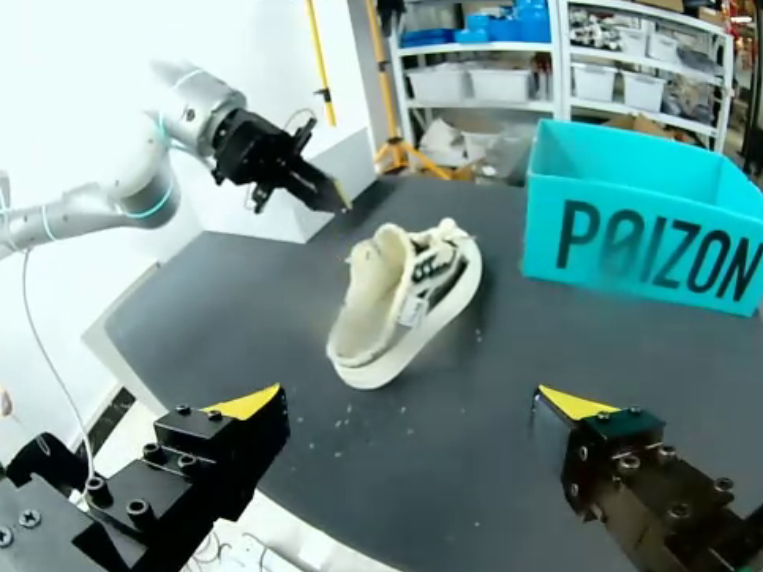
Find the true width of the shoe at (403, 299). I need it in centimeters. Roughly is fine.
About 14 cm.
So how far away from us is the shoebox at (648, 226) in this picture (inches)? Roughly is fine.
Estimated at 13 in.
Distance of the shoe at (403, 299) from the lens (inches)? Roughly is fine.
13 in from the camera.
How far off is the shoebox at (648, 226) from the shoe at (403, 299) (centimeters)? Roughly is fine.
That's roughly 30 cm.
